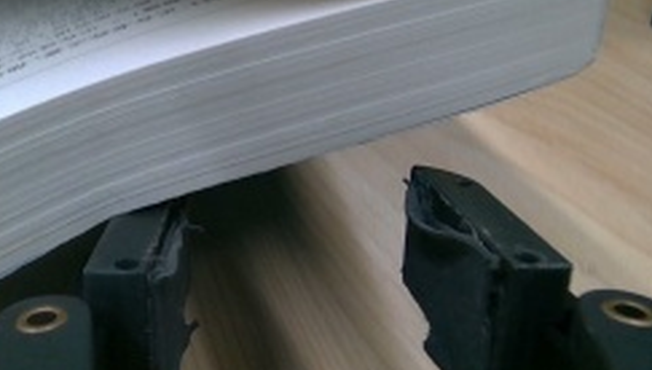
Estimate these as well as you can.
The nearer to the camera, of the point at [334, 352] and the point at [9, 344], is the point at [9, 344].
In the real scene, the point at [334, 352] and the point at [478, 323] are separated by 71 millimeters, point to point.
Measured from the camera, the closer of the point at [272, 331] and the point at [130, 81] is the point at [130, 81].
